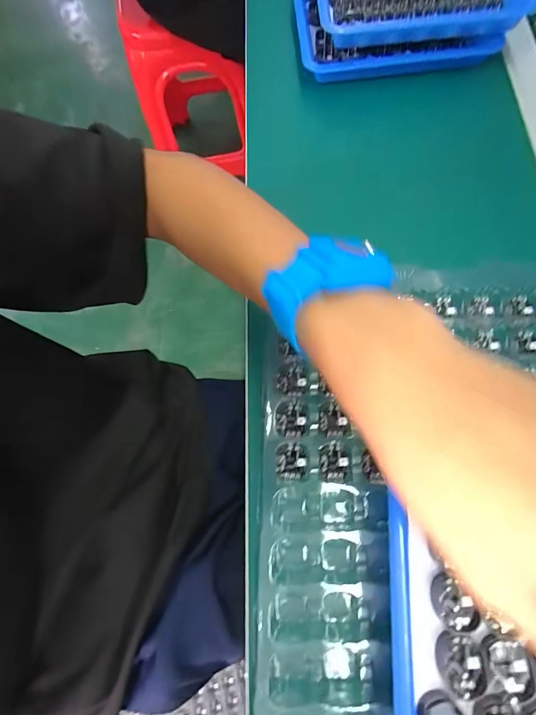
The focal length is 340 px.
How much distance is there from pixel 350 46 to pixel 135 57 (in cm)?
79.7

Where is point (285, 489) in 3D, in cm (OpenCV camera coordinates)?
(1.5, 10.1, 26.4)

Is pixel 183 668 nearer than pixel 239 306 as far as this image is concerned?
Yes

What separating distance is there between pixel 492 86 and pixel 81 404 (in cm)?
55.6

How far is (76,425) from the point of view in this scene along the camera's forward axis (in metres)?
0.304

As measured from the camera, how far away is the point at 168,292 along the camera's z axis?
40.37 inches

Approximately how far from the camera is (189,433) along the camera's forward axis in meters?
0.361

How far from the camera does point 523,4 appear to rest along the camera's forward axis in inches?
11.43

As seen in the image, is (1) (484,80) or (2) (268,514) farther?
(1) (484,80)

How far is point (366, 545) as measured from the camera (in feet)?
0.755

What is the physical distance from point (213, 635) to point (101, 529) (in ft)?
0.423

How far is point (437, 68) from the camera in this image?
13.76 inches

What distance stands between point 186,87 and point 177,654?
1.399 m

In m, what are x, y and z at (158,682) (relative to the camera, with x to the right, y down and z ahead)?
(-0.087, 0.267, 0.297)

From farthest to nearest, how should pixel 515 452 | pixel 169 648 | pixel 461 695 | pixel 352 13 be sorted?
pixel 352 13 → pixel 169 648 → pixel 461 695 → pixel 515 452

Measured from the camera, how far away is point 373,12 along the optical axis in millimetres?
341

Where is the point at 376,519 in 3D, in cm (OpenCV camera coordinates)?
(7.6, 11.1, 23.0)

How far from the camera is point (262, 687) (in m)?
0.210

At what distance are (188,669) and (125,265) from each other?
1.079ft

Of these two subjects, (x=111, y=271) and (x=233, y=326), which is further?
(x=233, y=326)

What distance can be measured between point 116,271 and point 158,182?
6.9 cm

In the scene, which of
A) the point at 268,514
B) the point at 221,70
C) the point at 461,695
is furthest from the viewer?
the point at 221,70

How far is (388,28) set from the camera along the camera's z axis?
1.051 ft
